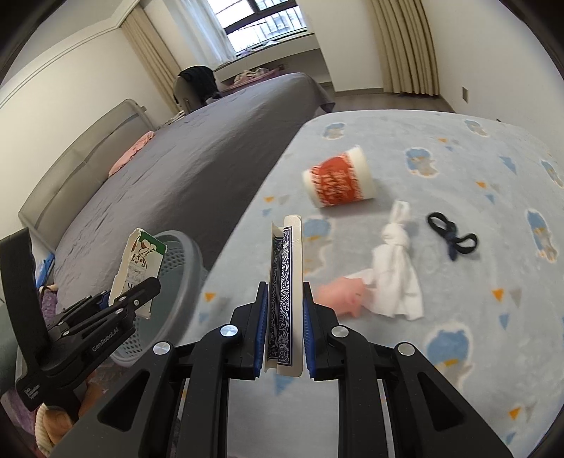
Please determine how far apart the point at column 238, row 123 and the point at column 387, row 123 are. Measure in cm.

Around 53.7 cm.

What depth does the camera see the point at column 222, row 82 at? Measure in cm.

Estimated at 223.1 cm.

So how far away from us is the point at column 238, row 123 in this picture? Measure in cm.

70.4 cm or so.

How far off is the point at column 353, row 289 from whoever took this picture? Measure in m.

Looks like 0.173 m.

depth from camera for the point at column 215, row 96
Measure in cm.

About 178.0 cm.

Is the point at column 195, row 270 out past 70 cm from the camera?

No.

